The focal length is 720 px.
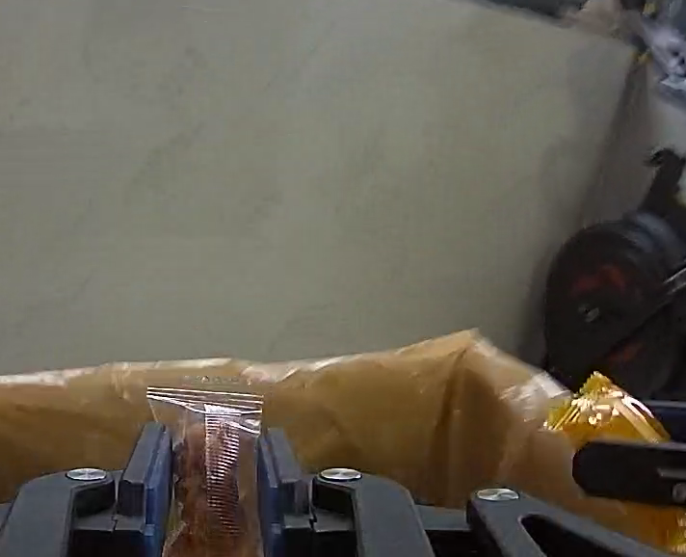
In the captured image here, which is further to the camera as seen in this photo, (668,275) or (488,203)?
(488,203)

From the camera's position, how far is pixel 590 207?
201.5 cm

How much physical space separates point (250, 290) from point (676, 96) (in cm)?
102.0

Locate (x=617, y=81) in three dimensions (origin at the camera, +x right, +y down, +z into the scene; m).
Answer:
(0.799, -0.546, 1.901)

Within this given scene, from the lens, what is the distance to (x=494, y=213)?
1851 mm

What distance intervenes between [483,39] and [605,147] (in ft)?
1.842

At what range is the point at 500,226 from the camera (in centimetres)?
187.8

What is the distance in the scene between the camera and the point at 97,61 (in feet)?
4.075

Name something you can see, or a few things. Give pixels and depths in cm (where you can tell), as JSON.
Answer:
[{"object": "lined box", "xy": [32, 420], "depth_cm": 29.0}, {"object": "clear-wrapped snack", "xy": [210, 492]}]

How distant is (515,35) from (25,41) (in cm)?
115.4

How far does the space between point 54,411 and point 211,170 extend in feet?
3.882

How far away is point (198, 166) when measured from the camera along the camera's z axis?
4.659 ft

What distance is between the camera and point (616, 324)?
170.0cm

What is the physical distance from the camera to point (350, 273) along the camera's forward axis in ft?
5.584

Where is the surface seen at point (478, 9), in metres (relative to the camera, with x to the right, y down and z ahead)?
(0.340, -0.632, 1.617)

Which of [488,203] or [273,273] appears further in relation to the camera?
[488,203]

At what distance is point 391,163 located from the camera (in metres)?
1.646

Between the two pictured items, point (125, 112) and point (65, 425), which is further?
point (125, 112)
